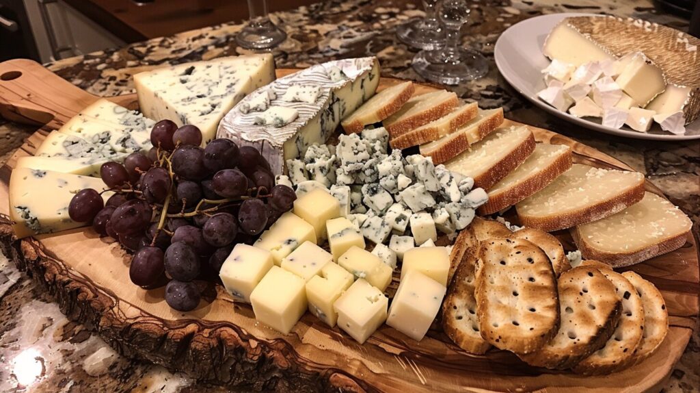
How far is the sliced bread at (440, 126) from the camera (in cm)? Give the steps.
Opposite edges: (392, 148), (478, 106)
True size ≈ 8.4 cm
Size in pixels = √((478 − 392)² + (148 − 106)²) = 96 px
Focal length ≈ 460 px
Depth = focal length × true size / size in pixels = 460 × 8.4 / 96 = 40.2 cm
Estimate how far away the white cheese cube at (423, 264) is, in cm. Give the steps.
Opposite edges: (401, 266), (449, 266)
True size ≈ 3.2 cm
Size in pixels = 449 − 401 = 48 px
Depth = focal length × true size / size in pixels = 460 × 3.2 / 48 = 30.7 cm
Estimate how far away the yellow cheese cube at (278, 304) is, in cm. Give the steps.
Opposite edges: (297, 275), (262, 323)
True size ≈ 3.7 cm
Size in pixels = √((297 − 262)² + (323 − 275)²) = 59 px
Depth = focal length × true size / size in pixels = 460 × 3.7 / 59 = 28.8 cm
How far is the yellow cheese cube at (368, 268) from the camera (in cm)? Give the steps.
Opposite edges: (344, 252), (391, 280)
True size ≈ 3.6 cm
Size in pixels = √((391 − 344)² + (280 − 252)²) = 55 px
Depth = focal length × true size / size in pixels = 460 × 3.6 / 55 = 30.1 cm
